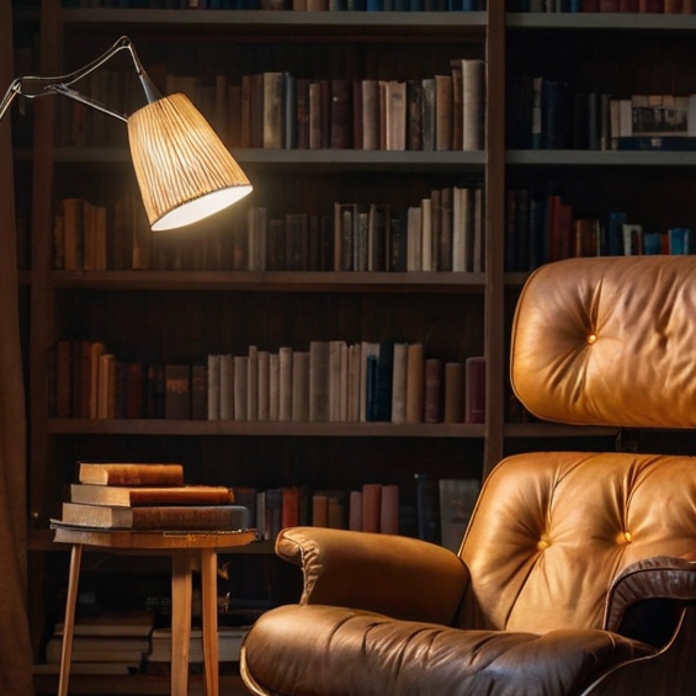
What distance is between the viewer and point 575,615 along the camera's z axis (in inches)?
104

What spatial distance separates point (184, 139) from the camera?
3.03 m

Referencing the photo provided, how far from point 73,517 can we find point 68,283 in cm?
92

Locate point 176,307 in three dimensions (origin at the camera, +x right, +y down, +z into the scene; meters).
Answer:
(-0.45, -0.11, 4.23)

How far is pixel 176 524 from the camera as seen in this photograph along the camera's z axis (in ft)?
10.1

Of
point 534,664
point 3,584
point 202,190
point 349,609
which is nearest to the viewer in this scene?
point 534,664

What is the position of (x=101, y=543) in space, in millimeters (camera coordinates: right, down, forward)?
(-477, 379, 3098)

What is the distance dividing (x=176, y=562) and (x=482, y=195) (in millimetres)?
1342

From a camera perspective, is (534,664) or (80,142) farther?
(80,142)

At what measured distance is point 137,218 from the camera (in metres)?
3.95

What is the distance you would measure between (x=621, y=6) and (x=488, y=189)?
0.57 metres

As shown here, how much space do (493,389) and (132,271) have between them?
92 centimetres

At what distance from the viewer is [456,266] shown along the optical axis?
155 inches

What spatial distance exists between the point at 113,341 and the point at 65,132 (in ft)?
1.90

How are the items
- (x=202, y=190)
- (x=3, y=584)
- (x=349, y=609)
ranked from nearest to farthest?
(x=349, y=609), (x=202, y=190), (x=3, y=584)

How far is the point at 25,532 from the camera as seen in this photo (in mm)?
3785

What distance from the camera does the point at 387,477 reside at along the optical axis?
4196mm

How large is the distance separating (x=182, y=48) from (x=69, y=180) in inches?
18.0

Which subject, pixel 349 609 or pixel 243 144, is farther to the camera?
pixel 243 144

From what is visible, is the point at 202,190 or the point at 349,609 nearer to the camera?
the point at 349,609

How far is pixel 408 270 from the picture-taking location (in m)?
3.95

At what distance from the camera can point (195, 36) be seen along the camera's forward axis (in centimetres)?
417

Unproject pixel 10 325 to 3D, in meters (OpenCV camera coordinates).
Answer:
(-0.79, -0.05, 3.76)
